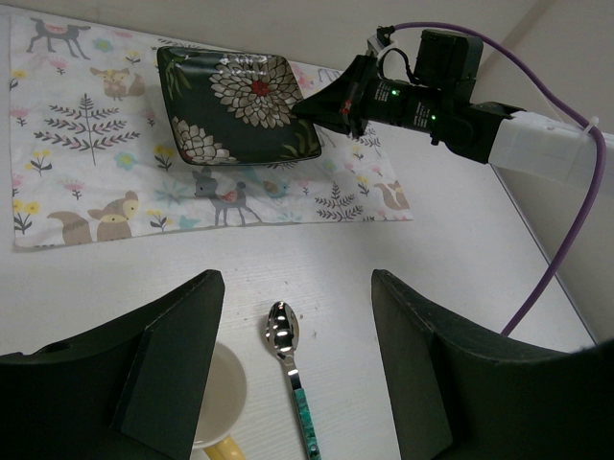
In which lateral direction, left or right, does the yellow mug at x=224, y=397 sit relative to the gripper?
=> left
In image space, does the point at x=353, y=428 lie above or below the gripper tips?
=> below
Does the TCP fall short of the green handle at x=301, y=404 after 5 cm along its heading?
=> no
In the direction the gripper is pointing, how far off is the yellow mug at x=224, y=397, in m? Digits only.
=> 0.008
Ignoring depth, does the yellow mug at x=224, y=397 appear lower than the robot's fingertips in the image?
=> yes
